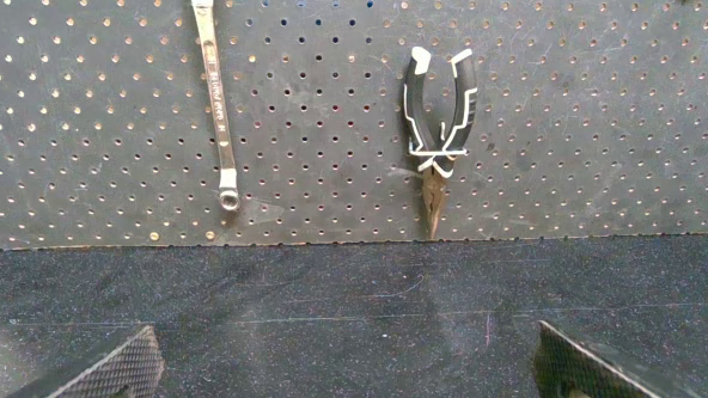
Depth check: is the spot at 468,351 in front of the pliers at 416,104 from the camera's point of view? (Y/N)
Y
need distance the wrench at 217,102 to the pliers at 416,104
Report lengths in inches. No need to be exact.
Estimated: 6 inches.
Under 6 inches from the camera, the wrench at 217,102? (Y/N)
N
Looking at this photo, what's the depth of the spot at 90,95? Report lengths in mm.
Maybe 296 millimetres.
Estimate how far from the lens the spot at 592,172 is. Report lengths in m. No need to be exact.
Close to 0.37 metres.
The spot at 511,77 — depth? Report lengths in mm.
Somewhere near 322 millimetres.
